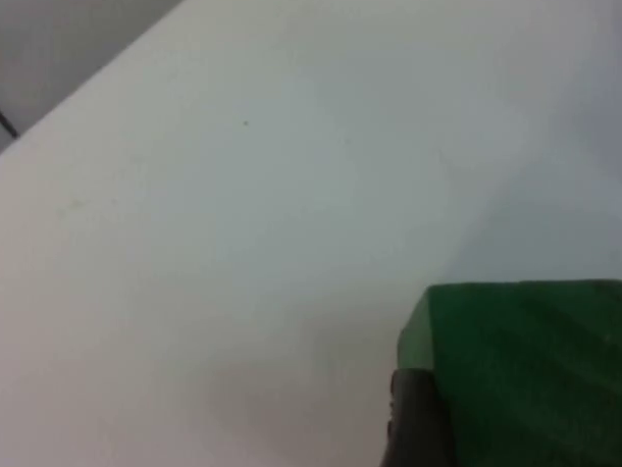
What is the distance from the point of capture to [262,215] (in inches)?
7.15

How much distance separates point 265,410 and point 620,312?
88 millimetres

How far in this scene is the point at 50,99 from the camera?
0.699ft

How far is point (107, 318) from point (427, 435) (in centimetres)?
10.9

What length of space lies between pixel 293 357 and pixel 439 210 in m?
0.060

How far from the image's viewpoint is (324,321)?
16.8 centimetres

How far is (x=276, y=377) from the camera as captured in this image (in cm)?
16.2

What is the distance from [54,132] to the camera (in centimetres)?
19.5

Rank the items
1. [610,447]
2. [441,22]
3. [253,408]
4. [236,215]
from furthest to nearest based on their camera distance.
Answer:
1. [441,22]
2. [236,215]
3. [253,408]
4. [610,447]

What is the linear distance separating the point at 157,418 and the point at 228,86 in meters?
0.103

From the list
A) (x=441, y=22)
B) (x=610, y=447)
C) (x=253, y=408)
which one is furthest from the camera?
(x=441, y=22)

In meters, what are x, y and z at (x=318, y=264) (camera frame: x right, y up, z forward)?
(0.002, -0.009, 0.175)

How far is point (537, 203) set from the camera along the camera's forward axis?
0.180 metres

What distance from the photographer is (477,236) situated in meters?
0.177

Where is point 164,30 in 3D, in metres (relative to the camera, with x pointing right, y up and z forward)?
(-0.048, 0.067, 0.210)

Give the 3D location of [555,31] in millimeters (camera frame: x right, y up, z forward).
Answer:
(79, 66, 205)

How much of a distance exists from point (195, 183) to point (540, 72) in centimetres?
11.3

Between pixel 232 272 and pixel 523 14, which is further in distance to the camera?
pixel 523 14

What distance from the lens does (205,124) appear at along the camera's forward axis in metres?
0.195

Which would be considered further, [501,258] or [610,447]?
[501,258]

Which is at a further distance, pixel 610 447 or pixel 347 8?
pixel 347 8

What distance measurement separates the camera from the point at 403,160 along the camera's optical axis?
0.615ft

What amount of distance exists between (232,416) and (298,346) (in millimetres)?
24
